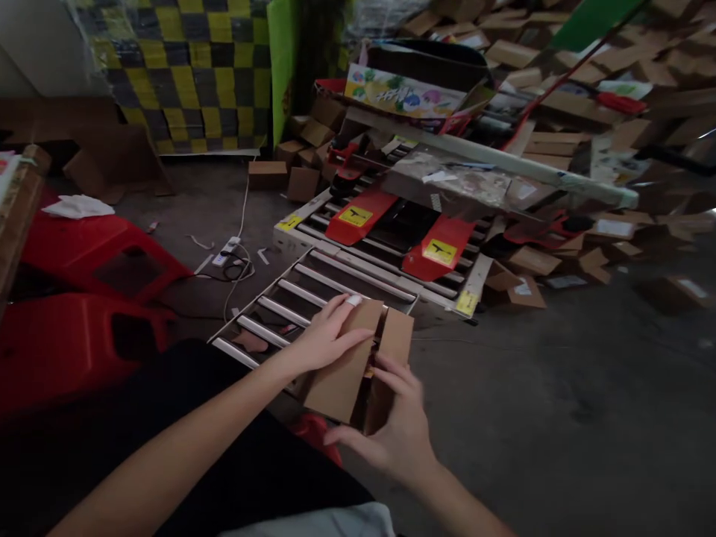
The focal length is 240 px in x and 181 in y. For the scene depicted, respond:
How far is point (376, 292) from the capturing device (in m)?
0.65

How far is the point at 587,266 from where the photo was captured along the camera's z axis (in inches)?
58.45

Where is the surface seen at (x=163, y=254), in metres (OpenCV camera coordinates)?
(-0.693, -0.069, 0.707)

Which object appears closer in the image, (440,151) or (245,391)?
(245,391)

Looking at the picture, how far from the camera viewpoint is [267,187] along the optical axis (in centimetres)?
131.3

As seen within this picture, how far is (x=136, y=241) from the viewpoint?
574 millimetres

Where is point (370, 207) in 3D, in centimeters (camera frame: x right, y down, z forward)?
(2.7, -19.9, 61.1)

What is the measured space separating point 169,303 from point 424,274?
98.4 cm

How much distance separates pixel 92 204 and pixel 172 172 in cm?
85.8

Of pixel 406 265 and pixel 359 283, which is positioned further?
pixel 359 283

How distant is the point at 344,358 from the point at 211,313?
2.714 ft

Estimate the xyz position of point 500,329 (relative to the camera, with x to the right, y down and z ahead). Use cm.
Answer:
(62.3, 37.1, 129.5)

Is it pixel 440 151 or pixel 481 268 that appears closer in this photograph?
pixel 440 151

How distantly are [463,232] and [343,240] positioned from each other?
0.26m

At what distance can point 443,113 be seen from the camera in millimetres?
508

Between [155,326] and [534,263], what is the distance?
1575mm

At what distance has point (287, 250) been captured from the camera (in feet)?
2.09

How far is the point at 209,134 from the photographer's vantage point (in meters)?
1.18

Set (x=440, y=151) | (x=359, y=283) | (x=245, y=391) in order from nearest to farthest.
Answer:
(x=245, y=391) → (x=440, y=151) → (x=359, y=283)

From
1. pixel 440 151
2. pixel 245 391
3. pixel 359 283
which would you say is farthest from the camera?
pixel 359 283

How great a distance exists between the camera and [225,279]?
3.233 ft

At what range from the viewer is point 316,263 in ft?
2.14

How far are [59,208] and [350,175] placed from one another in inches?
30.88
